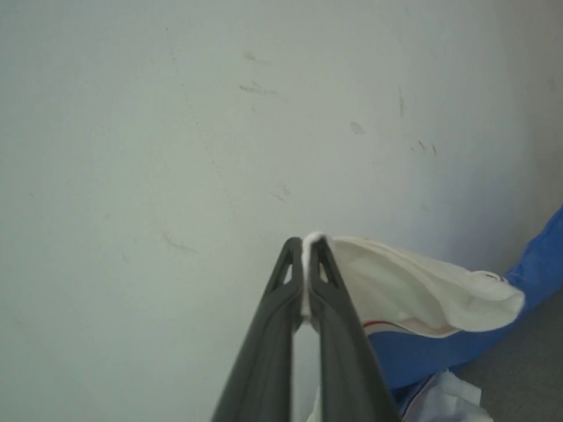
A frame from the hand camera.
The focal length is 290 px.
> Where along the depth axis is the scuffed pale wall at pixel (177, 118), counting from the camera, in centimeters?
24.0 centimeters
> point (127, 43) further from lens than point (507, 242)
No
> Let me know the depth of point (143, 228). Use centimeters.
24.7 centimeters
